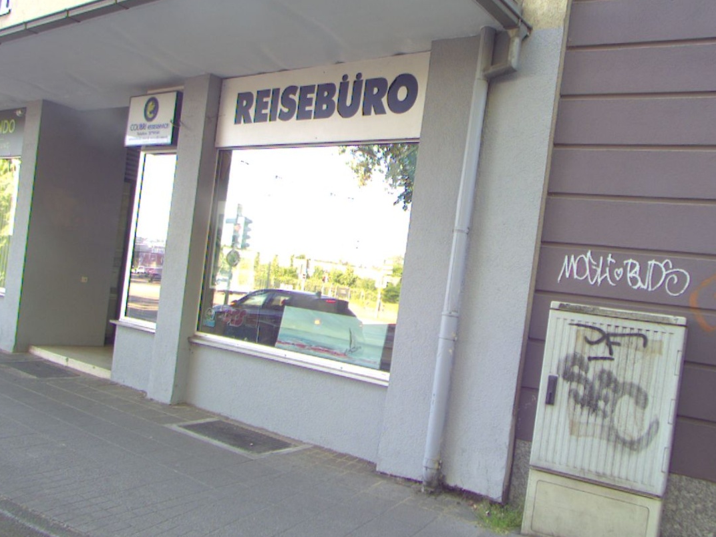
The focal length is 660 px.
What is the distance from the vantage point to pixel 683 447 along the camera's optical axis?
3739 mm

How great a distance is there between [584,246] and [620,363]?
2.70ft

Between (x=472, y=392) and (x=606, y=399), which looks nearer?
(x=606, y=399)

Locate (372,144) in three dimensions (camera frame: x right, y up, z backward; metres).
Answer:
(0.13, 0.98, -5.52)

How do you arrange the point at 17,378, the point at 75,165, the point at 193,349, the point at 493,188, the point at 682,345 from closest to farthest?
the point at 682,345 → the point at 493,188 → the point at 193,349 → the point at 17,378 → the point at 75,165

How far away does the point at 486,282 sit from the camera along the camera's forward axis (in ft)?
14.6

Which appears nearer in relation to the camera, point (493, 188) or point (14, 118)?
point (493, 188)

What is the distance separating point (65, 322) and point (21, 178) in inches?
74.8

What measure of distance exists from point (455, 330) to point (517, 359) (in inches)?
18.6

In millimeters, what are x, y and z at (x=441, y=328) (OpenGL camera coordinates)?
(596, -419, -4657)

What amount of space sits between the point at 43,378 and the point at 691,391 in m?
6.54

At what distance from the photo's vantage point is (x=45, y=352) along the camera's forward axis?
853 centimetres

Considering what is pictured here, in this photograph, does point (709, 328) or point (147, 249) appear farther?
point (147, 249)

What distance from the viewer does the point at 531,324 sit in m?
4.29

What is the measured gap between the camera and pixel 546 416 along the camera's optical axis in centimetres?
388

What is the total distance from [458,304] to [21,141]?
7397mm

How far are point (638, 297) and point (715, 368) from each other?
0.59 m

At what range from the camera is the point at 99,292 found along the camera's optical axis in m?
9.48

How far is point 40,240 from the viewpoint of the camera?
28.9 ft

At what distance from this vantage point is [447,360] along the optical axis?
4438 mm

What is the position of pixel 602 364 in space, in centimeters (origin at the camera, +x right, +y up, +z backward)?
(142, -54, -374)

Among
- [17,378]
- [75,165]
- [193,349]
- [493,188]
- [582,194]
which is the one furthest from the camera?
[75,165]

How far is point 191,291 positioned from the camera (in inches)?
258
